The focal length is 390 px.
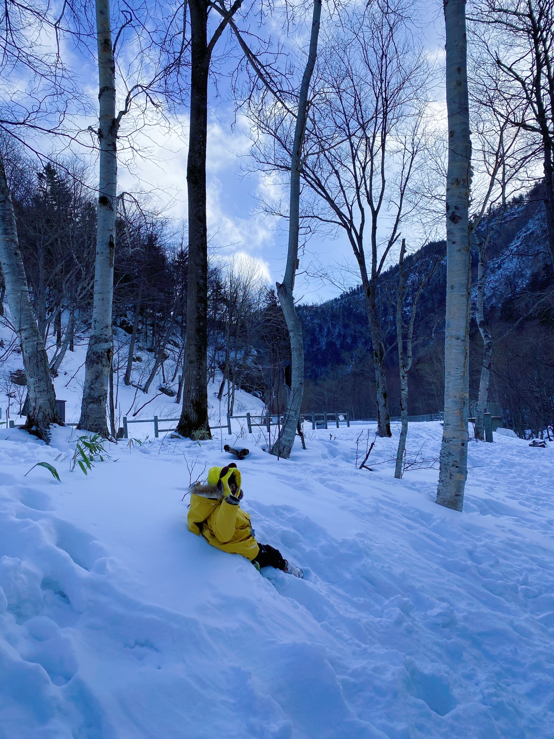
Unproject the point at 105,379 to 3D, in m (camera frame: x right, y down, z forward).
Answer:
(-2.57, 0.15, 5.81)

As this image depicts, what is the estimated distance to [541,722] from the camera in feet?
6.20

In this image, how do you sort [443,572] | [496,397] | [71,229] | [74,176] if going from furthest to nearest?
[496,397], [71,229], [74,176], [443,572]

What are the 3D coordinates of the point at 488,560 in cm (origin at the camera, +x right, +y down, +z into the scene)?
(189, 171, 346)

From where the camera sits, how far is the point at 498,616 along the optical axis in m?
2.64

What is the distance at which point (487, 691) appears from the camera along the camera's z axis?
2.01 m

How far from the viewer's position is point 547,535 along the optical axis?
14.5ft

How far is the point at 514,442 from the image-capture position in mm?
13695

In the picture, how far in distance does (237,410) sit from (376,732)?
25659mm

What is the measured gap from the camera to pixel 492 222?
1400 cm

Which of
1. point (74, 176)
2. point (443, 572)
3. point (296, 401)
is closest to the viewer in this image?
point (443, 572)

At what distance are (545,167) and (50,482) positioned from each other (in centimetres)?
1061

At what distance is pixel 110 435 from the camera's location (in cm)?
620

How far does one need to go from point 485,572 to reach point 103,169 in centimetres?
703

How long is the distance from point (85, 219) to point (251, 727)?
1895 centimetres

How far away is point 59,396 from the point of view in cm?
2006

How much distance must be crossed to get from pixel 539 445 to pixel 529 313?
4.02m

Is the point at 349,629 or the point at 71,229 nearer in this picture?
the point at 349,629

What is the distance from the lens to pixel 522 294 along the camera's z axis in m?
11.3

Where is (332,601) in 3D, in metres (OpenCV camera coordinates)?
(0.35, 1.45, 2.42)

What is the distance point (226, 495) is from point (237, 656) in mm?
814

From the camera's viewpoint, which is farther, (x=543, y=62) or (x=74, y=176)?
(x=543, y=62)

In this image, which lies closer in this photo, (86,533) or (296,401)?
(86,533)
